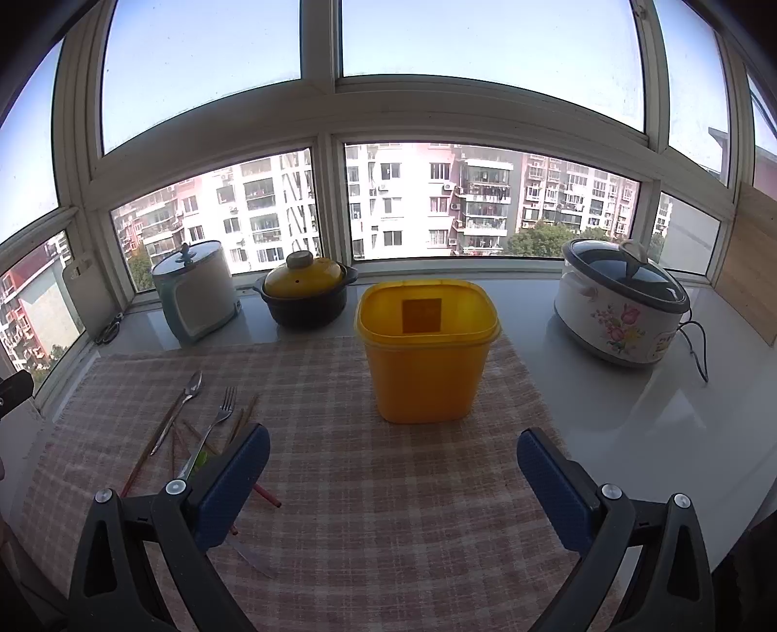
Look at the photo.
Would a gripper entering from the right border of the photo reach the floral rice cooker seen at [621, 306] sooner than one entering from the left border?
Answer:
Yes.
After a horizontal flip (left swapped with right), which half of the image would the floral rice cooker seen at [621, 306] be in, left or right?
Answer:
Left.
